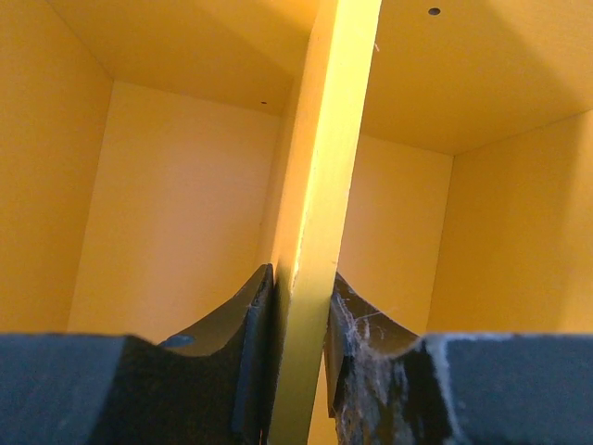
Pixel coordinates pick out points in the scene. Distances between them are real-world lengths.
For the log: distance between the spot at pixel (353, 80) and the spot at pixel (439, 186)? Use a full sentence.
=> The distance from the spot at pixel (353, 80) to the spot at pixel (439, 186) is 24.8 centimeters.
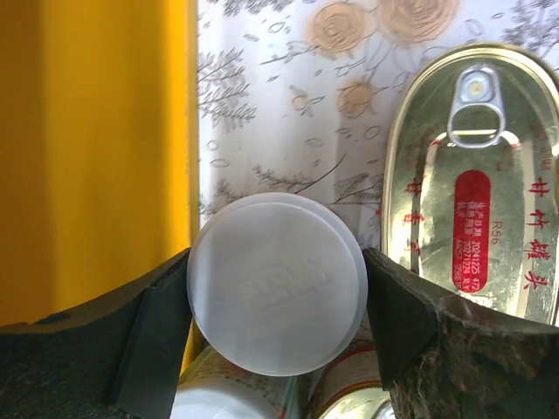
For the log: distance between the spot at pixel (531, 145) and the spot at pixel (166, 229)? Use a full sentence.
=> The distance from the spot at pixel (531, 145) to the spot at pixel (166, 229) is 18.2 centimeters.
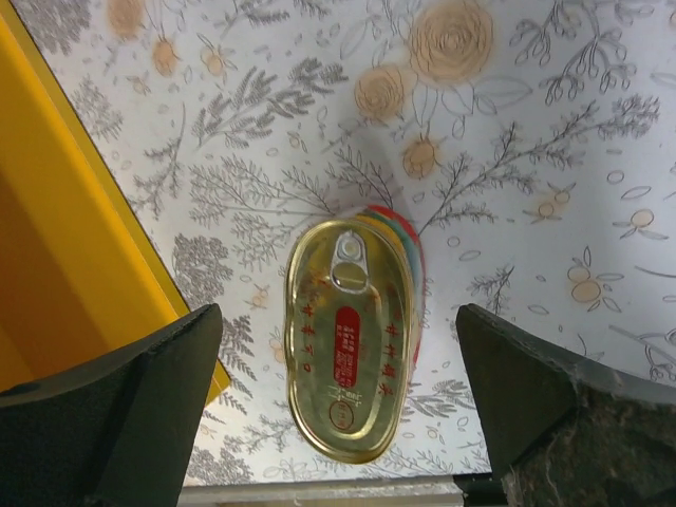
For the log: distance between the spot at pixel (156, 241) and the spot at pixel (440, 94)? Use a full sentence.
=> The distance from the spot at pixel (156, 241) to the spot at pixel (440, 94) is 22.4 centimeters.
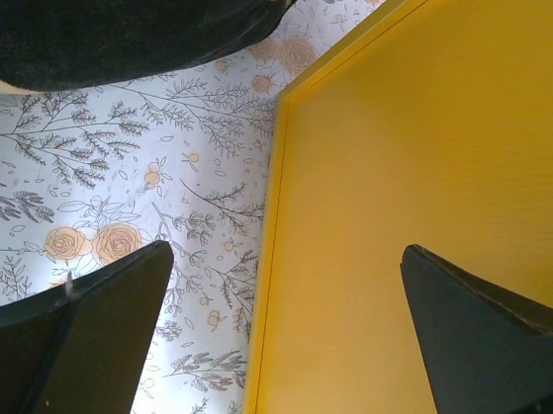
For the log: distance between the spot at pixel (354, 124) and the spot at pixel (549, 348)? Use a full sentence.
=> The distance from the spot at pixel (354, 124) to the spot at pixel (549, 348) is 21.2 centimeters.
